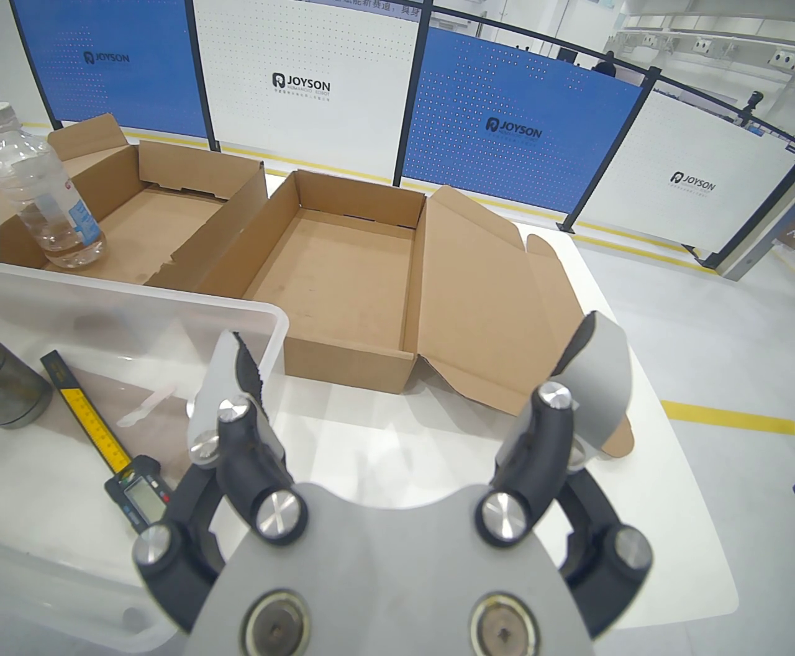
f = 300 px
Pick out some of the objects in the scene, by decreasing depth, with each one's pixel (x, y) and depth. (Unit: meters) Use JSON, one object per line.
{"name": "white partition panel", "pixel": [682, 173], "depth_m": 1.980}
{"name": "blue partition panel", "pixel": [489, 117], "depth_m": 1.974}
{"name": "white partition panel", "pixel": [294, 83], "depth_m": 1.948}
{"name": "open cardboard box", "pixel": [148, 199], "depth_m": 0.450}
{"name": "open cardboard box", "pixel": [369, 279], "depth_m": 0.411}

